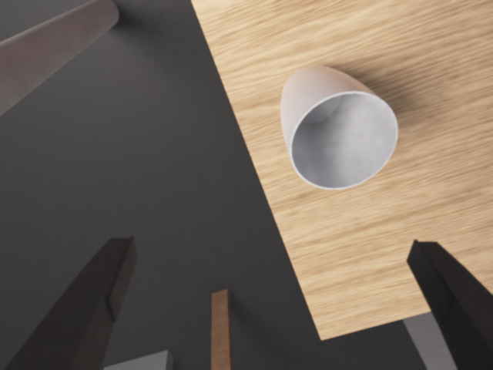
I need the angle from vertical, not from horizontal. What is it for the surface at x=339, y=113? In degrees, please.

12°

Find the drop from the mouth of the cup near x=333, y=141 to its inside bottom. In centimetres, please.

12.4 centimeters

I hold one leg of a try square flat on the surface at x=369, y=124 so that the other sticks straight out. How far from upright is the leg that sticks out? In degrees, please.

86°

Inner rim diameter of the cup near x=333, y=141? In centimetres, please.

9.4 centimeters

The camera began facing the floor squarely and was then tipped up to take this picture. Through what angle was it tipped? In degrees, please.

34°

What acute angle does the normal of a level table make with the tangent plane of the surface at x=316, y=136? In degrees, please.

10°

